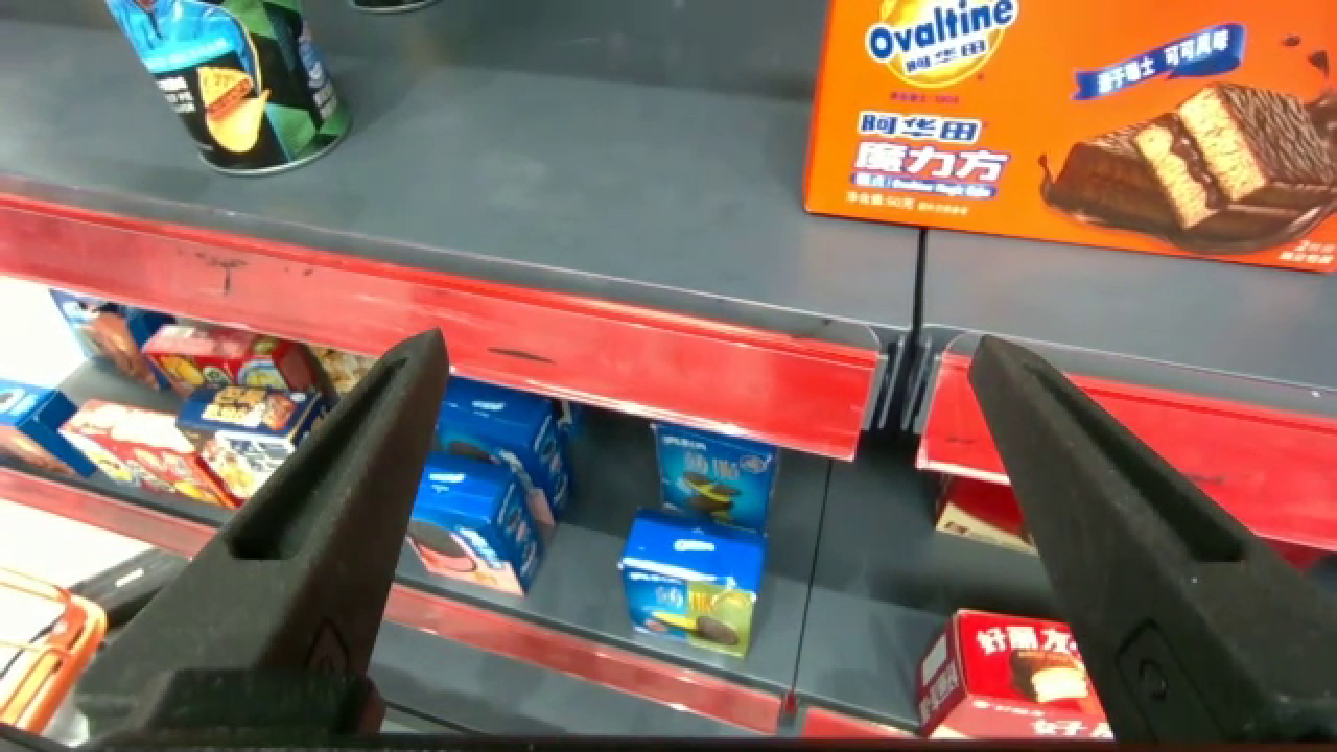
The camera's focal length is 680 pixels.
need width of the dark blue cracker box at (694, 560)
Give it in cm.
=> 10cm
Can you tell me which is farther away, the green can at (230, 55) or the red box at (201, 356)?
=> the red box
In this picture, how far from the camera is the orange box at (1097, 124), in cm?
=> 21cm
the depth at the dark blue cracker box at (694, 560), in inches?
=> 19in
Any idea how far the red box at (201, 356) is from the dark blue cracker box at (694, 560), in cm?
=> 52cm
